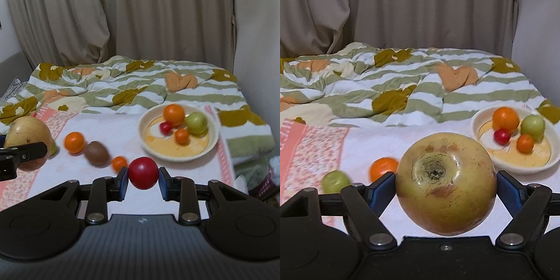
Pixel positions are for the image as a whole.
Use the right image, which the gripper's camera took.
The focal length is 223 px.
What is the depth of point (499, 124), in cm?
45.1
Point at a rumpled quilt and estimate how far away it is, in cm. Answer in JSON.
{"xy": [393, 84], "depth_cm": 95.3}
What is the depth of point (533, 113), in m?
0.493
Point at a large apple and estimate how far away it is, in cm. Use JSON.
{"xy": [446, 184], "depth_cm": 12.0}
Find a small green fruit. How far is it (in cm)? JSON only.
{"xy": [335, 180], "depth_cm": 29.3}
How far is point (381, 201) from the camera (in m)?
0.116
